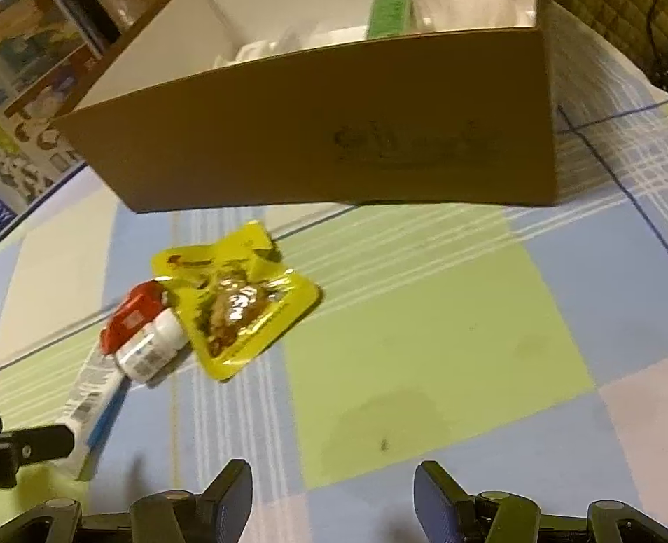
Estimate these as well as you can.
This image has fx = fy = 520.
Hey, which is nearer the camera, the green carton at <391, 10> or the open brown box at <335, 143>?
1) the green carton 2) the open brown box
2
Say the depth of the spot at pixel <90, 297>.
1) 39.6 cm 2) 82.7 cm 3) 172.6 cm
1
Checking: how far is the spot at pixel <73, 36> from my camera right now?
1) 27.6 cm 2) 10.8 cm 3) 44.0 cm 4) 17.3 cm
3
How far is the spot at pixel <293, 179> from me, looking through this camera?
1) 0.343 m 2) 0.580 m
1
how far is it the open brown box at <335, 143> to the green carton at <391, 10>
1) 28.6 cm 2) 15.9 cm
2
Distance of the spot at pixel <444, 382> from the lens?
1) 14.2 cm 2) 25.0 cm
2
